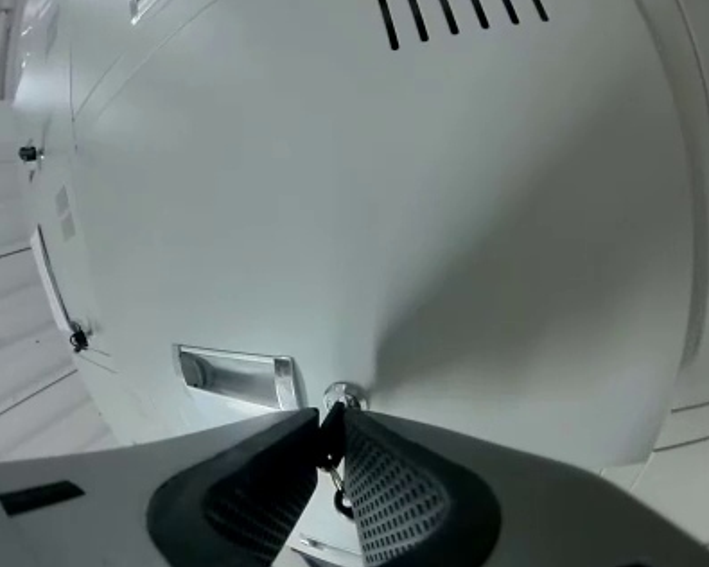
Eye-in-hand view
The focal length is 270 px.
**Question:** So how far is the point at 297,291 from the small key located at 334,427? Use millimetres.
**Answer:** 67mm.

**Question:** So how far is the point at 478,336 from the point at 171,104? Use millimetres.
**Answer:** 208mm.

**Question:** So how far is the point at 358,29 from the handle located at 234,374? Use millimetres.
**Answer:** 206mm.

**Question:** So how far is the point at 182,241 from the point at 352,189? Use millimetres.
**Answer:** 121mm.

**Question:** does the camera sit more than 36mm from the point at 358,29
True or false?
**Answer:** True.

